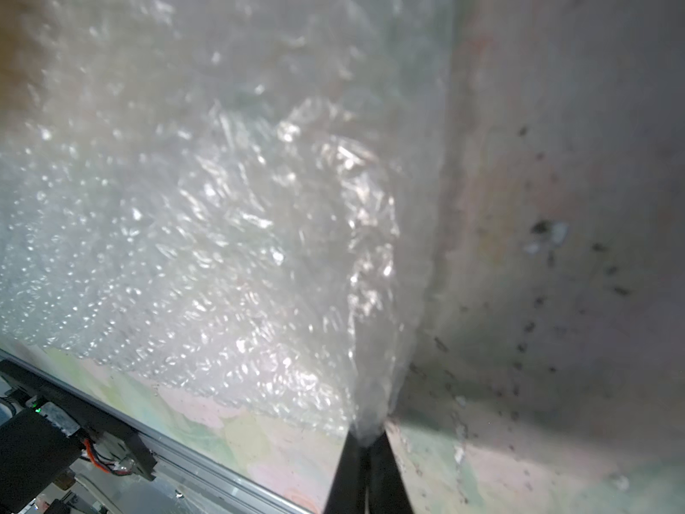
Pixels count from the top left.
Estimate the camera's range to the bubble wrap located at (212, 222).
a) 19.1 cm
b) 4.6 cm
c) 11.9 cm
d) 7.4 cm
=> d
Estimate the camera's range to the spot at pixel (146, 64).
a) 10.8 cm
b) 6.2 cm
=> b
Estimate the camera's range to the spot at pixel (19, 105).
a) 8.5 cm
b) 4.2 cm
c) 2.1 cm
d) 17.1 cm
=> a
